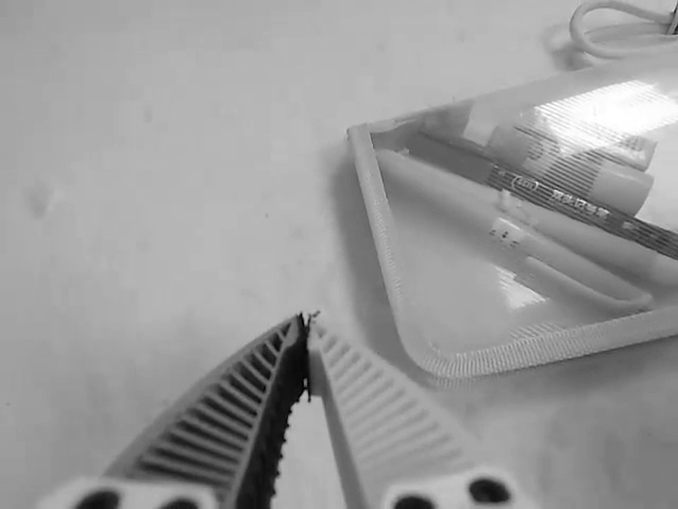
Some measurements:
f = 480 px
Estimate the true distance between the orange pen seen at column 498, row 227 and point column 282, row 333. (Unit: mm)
127 mm.
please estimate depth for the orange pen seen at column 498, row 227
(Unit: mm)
212 mm.
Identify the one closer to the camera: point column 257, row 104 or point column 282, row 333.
Point column 282, row 333.
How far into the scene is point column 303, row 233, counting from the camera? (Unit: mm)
235 mm.
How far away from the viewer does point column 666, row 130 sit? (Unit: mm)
230 mm.
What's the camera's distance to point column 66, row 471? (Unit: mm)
200 mm.
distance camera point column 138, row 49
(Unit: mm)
307 mm.
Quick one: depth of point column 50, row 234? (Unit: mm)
255 mm.
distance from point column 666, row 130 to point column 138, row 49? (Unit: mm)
304 mm.
